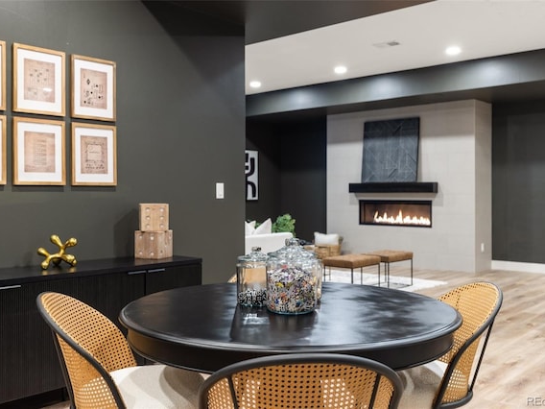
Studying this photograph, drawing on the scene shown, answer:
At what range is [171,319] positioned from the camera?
5.85 feet

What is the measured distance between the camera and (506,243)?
8.35m

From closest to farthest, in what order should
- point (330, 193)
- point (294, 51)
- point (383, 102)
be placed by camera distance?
point (294, 51), point (383, 102), point (330, 193)

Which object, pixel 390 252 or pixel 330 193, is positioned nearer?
pixel 390 252

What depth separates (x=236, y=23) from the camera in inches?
172

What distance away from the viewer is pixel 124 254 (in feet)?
12.0

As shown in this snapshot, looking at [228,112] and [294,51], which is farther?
[294,51]

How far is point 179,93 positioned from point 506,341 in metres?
2.97

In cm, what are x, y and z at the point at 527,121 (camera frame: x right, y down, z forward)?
(359, -117, 808)

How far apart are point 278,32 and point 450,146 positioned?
436 centimetres

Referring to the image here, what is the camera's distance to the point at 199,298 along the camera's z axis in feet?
7.02

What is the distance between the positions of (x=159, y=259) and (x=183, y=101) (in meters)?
1.18

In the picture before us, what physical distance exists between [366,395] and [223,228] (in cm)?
304

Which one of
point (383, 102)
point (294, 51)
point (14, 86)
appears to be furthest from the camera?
point (383, 102)

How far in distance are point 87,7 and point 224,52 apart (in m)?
1.10

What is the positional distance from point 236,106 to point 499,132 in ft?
17.5

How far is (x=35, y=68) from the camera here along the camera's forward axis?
3202mm

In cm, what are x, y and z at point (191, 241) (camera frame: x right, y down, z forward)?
(-57, 26, 407)

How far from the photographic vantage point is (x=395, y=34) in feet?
19.2

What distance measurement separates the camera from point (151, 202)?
3.82m

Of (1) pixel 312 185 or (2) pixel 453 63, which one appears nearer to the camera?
(2) pixel 453 63

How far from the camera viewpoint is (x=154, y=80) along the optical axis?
151 inches

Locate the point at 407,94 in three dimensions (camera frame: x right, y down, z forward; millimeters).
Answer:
(1785, -1454, 7607)
